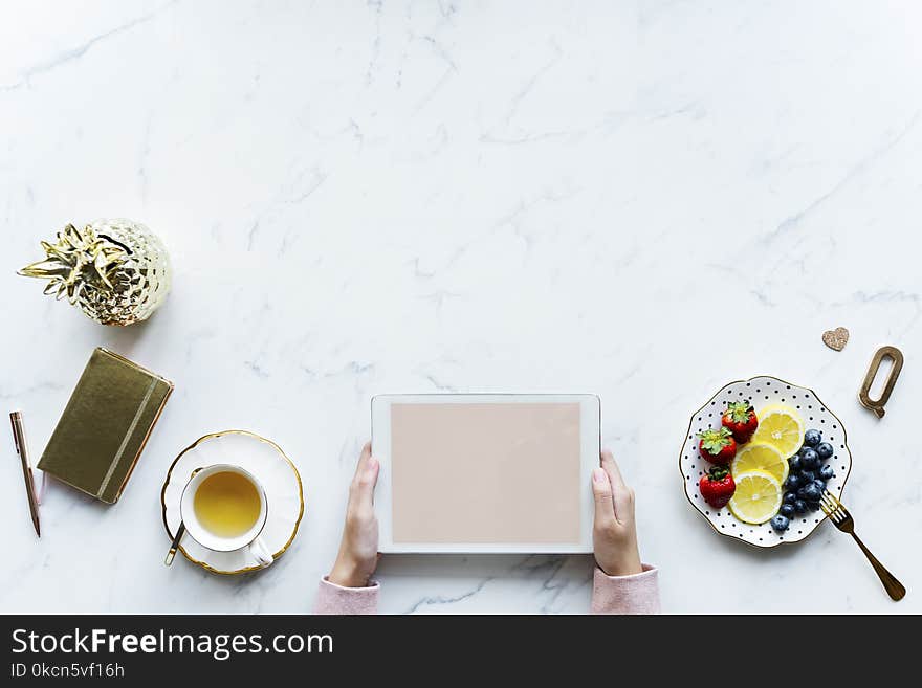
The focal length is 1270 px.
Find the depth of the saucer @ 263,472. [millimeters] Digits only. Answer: 1332
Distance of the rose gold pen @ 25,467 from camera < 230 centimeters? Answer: yes
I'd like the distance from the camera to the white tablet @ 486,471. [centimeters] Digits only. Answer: 130.9
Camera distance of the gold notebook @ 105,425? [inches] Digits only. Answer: 52.7
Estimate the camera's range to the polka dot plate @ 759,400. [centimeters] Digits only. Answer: 132.4
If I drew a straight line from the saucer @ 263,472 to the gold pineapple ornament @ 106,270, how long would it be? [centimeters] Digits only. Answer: 26.5
